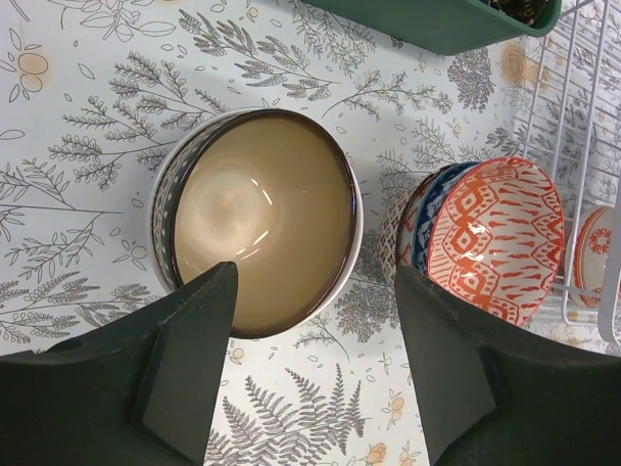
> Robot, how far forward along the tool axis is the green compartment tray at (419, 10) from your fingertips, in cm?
Approximately 19.1 cm.
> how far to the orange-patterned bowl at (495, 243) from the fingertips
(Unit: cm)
Roughly 20.1 cm.
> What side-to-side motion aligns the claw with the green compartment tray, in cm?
Around 6.5 cm right.
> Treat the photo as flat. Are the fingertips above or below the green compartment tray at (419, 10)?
In the photo, the fingertips are below the green compartment tray at (419, 10).
